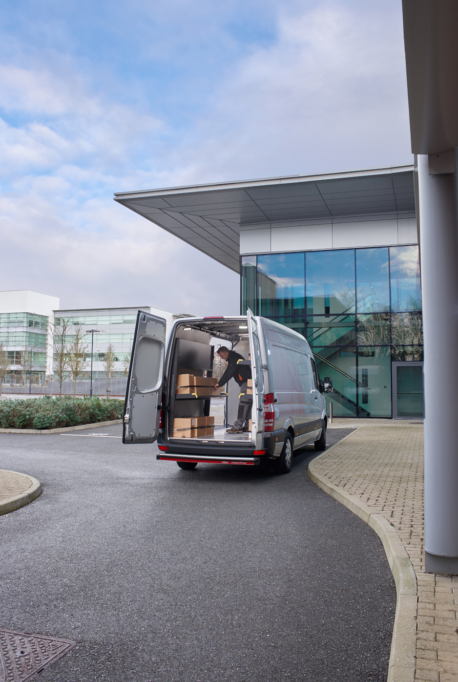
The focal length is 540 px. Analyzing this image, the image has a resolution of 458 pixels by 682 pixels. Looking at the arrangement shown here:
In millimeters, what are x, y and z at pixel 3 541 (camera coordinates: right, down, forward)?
(-2129, 1889, 5109)

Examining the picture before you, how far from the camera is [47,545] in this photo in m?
4.95

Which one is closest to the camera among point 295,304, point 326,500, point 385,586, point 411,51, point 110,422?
point 411,51

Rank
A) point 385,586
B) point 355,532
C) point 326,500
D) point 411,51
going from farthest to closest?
point 326,500, point 355,532, point 385,586, point 411,51

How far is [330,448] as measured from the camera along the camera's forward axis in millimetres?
11445

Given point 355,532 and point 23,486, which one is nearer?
point 355,532

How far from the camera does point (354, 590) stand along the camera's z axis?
3.90m

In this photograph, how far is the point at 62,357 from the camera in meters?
37.4

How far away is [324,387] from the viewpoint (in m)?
12.6

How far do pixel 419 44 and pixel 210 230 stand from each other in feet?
68.4

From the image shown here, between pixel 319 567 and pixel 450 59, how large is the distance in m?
3.72

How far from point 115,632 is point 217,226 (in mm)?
20721

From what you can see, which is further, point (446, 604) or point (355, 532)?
point (355, 532)

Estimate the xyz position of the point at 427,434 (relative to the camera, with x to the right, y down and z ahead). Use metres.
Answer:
(1.48, 0.70, 4.02)

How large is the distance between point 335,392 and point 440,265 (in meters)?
17.6

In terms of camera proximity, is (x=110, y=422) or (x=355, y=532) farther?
(x=110, y=422)

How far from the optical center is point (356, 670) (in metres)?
2.81

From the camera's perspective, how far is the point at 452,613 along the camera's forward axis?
3.22 meters

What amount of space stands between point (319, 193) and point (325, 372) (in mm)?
6873

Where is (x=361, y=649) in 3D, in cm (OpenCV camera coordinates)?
(74, 173, 304)

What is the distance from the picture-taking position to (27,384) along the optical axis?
7125cm

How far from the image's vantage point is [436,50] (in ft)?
9.96

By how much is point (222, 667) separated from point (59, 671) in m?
0.84
